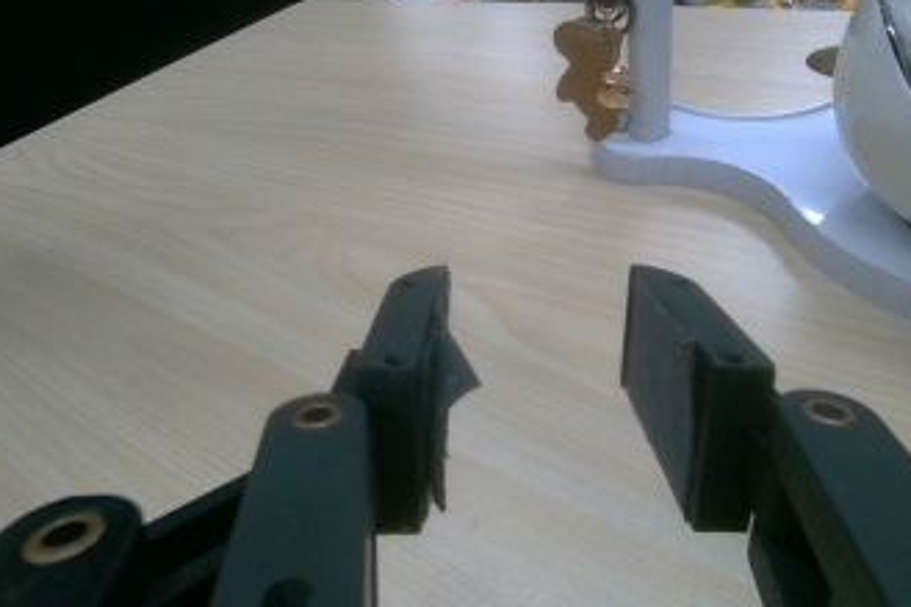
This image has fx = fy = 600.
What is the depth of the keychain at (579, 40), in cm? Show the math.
True size ≈ 3.0 cm
Opposite edges: (554, 40), (621, 42)
Apparent size = √((621 - 554)² + (42 - 40)²) = 67 px
Distance from the camera = focal length × true size / apparent size = 600 × 3.0 / 67 = 26.9 cm
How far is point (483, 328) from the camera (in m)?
0.235
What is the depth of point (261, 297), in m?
0.272
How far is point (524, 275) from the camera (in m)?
0.254
